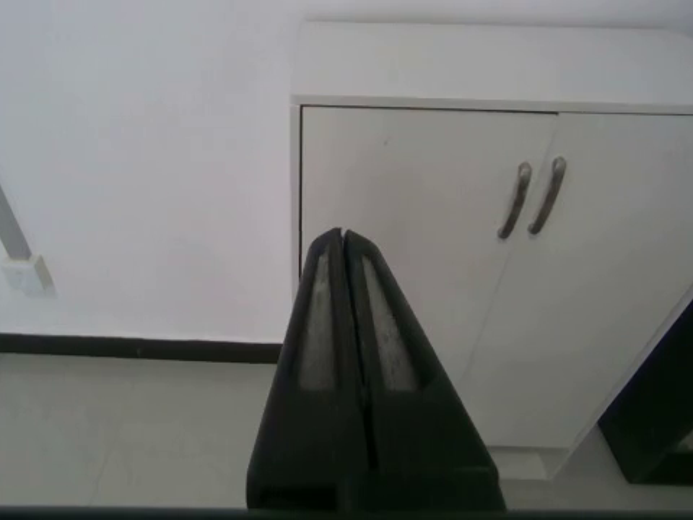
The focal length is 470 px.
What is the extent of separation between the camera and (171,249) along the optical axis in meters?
0.899

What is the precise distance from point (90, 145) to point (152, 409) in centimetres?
58.4

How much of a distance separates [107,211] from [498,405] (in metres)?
0.762

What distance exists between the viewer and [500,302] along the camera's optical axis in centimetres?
62.6

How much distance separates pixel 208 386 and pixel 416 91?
849mm

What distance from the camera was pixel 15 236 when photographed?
850mm

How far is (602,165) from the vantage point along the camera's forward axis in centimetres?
50.4

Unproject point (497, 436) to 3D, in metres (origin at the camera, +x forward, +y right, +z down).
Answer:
(0.854, 0.264, 0.313)

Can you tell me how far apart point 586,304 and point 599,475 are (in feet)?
1.882

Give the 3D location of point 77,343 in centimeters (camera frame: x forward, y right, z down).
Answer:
(105.7, -63.7, 19.6)

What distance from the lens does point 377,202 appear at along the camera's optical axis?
514 millimetres

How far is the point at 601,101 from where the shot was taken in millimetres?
461

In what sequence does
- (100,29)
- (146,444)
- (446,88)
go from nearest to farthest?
(446,88) < (100,29) < (146,444)

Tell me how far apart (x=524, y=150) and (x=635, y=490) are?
0.866 meters

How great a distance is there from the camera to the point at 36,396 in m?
1.006

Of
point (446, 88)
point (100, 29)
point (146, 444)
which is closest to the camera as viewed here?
point (446, 88)

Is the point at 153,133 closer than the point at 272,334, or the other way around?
the point at 153,133

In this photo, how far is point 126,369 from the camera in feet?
3.534

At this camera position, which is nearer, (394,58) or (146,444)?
(394,58)

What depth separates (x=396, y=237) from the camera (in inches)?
21.49

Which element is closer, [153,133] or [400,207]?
[400,207]

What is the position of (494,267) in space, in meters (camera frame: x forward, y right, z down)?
(0.587, 0.176, 0.010)

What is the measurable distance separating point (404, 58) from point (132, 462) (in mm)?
905
